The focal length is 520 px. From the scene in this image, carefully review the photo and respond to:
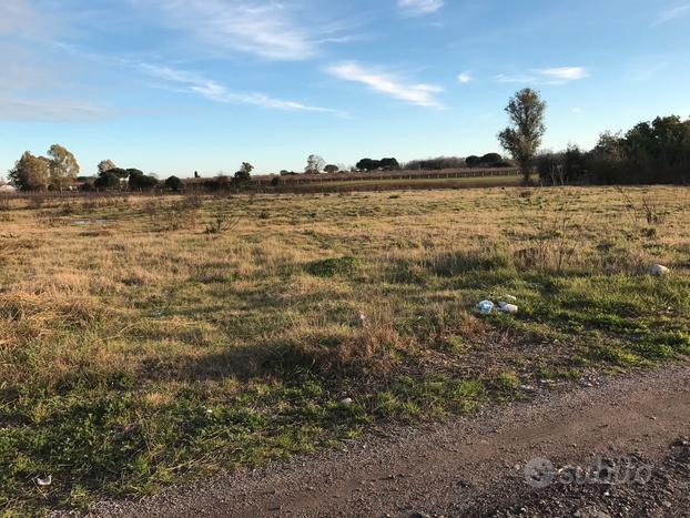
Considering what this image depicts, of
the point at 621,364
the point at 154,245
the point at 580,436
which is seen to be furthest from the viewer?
the point at 154,245

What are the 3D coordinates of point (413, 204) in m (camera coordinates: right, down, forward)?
(4.45, -3.55, 33.84)

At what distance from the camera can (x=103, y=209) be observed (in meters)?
37.6

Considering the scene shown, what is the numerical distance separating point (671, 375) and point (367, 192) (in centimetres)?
5000

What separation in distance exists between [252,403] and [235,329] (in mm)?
2654

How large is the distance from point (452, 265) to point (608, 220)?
12.5 meters

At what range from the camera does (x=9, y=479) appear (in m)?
3.54

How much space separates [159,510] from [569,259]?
9854 millimetres

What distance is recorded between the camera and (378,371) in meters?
5.29

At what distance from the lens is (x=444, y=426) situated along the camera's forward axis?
4191 mm

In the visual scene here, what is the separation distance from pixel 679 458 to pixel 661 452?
0.11 metres

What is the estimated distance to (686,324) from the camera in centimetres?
656

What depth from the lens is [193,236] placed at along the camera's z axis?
67.4 feet

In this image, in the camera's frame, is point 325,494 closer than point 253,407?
Yes

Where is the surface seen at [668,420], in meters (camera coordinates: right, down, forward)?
(2.60, 1.30, 4.17)

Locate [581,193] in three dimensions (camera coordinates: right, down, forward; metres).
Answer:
(17.41, -4.81, 38.12)

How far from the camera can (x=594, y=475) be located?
346 centimetres

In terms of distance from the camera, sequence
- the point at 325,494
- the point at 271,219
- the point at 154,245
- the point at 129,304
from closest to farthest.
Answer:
the point at 325,494 < the point at 129,304 < the point at 154,245 < the point at 271,219

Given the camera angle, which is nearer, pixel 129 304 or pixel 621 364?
pixel 621 364

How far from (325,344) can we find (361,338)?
0.42 metres

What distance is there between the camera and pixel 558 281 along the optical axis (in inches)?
359

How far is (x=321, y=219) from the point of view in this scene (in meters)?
27.6

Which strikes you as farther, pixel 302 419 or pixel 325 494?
pixel 302 419
